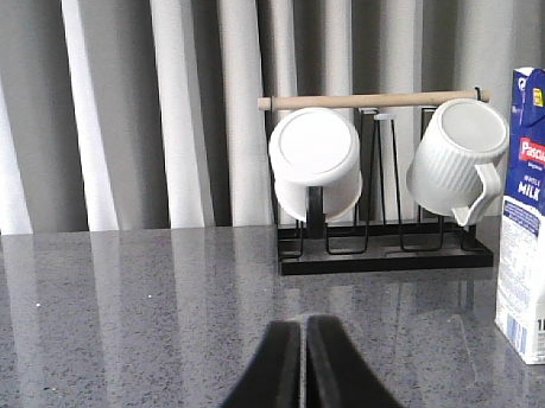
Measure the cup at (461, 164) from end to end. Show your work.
Physical size ≈ 11.8 cm
Edge pixels: (439, 214), (488, 105)
Size in pixels = sqrt((488 - 439)^2 + (214 - 105)^2) = 120 px
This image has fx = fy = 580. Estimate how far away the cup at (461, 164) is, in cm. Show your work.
Distance from the camera = focal length * physical size / size in pixels = 580 * 11.8 / 120 = 57.0 cm
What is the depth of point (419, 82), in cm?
73.7
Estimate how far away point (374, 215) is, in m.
0.785
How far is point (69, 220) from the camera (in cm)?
80.0
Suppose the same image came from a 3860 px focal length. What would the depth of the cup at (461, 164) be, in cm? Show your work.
Distance from the camera = focal length * physical size / size in pixels = 3860 * 11.8 / 120 = 379.6 cm
